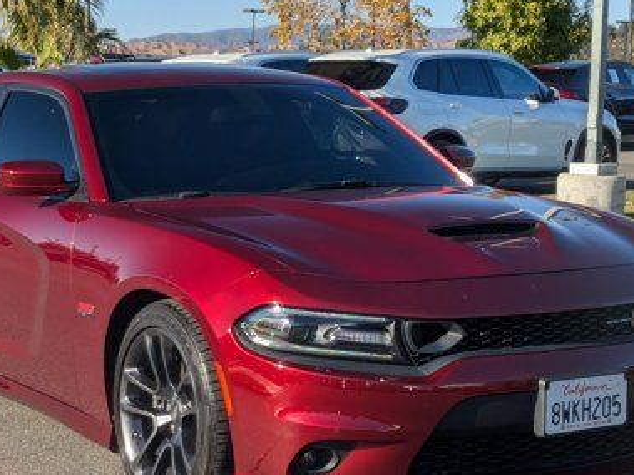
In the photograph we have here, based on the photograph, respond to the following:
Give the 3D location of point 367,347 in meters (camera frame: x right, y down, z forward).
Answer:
(0.14, 0.31, 4.02)

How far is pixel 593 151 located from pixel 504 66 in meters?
5.09

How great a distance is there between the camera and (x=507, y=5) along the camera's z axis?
128ft

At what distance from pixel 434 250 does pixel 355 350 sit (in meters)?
0.47

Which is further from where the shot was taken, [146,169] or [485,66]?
[485,66]

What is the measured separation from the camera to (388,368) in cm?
400

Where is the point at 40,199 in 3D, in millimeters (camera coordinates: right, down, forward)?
(-1032, -141, 5263)

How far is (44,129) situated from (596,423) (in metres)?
2.53

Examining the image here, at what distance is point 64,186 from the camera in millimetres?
5110

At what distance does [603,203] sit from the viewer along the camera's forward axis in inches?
434

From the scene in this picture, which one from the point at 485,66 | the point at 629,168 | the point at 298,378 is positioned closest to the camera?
the point at 298,378

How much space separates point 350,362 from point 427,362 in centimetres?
22

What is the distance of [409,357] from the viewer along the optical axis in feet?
13.2

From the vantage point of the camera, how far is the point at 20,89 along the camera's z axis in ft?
19.1

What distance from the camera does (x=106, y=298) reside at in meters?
4.70

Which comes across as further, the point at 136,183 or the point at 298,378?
the point at 136,183

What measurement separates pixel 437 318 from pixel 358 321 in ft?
0.74

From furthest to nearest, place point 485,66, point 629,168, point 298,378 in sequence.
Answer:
point 629,168 → point 485,66 → point 298,378

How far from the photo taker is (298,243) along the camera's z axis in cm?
435

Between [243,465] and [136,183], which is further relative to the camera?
[136,183]

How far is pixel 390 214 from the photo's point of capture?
4.65 m

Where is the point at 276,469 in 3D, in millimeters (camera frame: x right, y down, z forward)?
(-116, 670, 4051)

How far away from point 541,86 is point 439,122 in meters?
1.74
